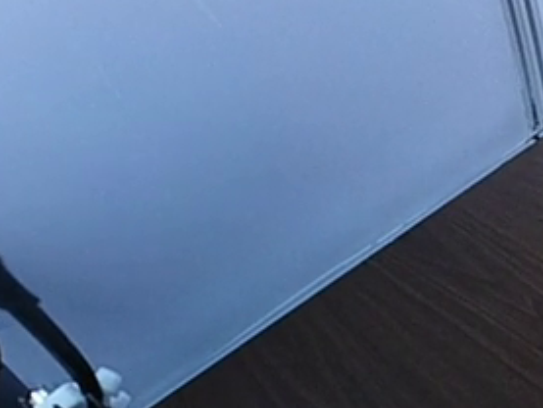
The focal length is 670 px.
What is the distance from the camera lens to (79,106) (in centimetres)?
58.0

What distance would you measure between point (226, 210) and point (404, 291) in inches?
7.77

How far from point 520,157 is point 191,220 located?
0.388 meters

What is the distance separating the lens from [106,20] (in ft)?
1.850

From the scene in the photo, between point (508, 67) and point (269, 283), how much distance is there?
0.399m

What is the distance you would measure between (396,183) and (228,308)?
24.3 centimetres

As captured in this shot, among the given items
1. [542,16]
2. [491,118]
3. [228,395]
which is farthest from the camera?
[491,118]

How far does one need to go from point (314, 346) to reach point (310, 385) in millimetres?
49

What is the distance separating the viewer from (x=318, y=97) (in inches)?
27.00

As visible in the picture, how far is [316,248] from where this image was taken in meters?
0.746

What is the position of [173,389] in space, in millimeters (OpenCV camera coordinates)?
(-108, 200, 700)

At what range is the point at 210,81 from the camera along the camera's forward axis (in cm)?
62.7

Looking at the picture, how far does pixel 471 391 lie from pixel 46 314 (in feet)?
1.331

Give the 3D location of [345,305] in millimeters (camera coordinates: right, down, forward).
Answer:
(75, 102, 665)

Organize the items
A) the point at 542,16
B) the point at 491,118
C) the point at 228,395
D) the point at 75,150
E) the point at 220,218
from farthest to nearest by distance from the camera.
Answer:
the point at 491,118 → the point at 542,16 → the point at 220,218 → the point at 228,395 → the point at 75,150

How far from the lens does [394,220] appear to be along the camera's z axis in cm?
78.4

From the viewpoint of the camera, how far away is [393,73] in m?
0.717

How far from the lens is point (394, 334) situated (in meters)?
0.605

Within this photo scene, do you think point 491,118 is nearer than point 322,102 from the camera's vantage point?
No

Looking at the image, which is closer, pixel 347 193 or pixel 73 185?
pixel 73 185

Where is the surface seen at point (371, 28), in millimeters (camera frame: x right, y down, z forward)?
(103, -187, 685)

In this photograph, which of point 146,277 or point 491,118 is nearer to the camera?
point 146,277

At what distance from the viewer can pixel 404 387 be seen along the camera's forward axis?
550 millimetres
